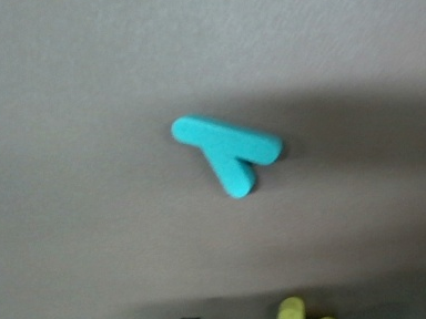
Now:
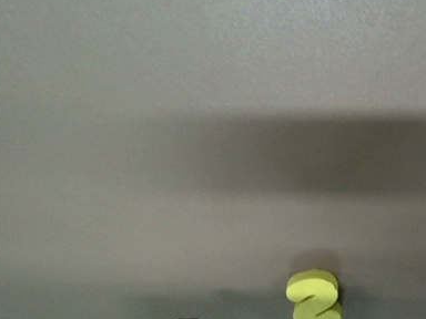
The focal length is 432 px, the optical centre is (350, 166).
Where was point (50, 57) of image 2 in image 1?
out of view
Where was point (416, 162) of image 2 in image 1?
out of view
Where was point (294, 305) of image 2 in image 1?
out of view
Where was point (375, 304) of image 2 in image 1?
out of view
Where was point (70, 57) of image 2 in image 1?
out of view
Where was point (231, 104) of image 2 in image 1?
out of view
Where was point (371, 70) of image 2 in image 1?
[168, 293]
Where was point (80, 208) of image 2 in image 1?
out of view
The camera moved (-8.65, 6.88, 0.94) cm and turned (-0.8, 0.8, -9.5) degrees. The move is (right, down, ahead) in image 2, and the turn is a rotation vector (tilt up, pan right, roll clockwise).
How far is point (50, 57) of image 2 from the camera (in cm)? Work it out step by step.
Match in image 1: out of view, so can't triangulate
Depth ≈ 15.2 cm
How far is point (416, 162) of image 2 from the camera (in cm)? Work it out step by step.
Match in image 1: out of view, so can't triangulate
Depth ≈ 16.3 cm
